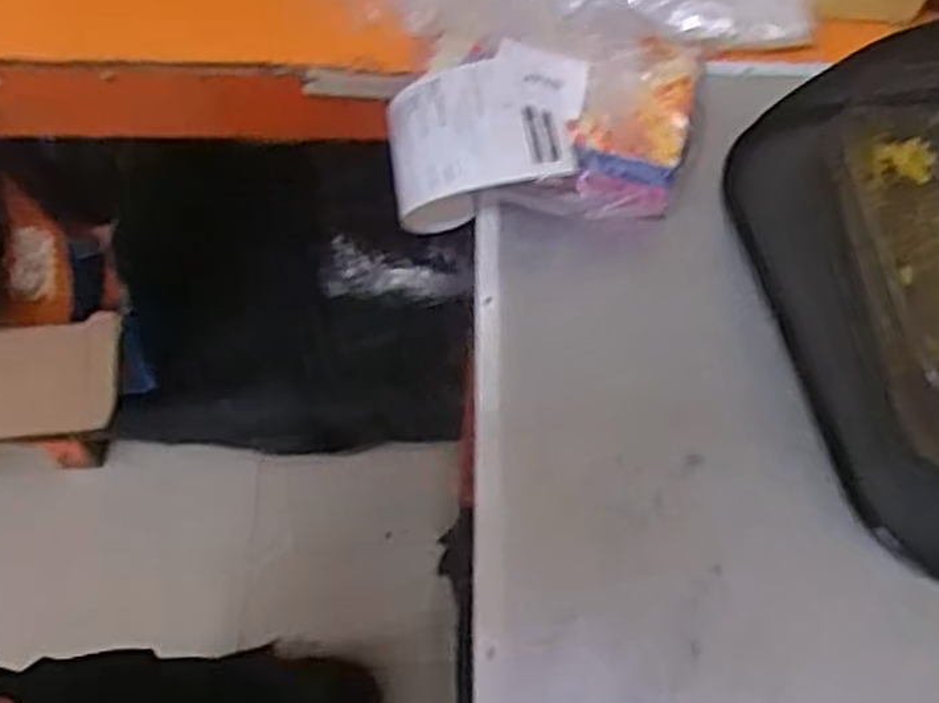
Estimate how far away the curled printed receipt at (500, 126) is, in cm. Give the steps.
Edge pixels: (387, 108), (583, 108)
Physical size ≈ 12.7 cm
Size in the image = 583 - 387 = 196 px
Focal length ≈ 960 px
Depth = focal length * physical size / size in the image = 960 * 12.7 / 196 = 62.2 cm
